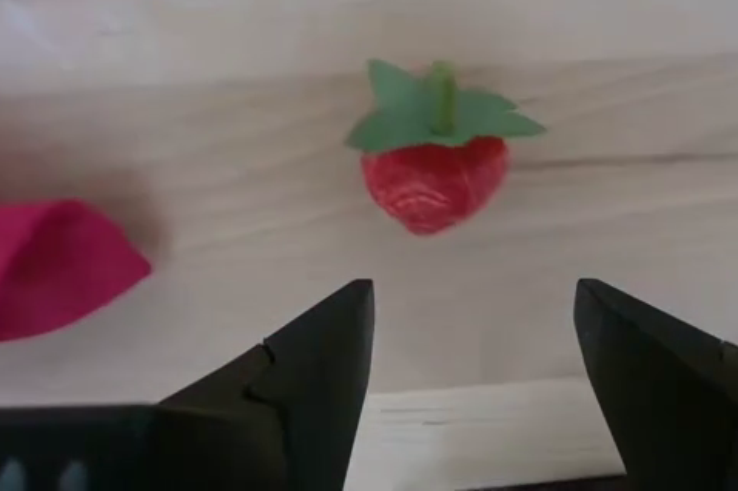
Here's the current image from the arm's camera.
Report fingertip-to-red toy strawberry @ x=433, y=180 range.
The gap from the gripper tips to the red toy strawberry @ x=433, y=180 is around 30 mm.
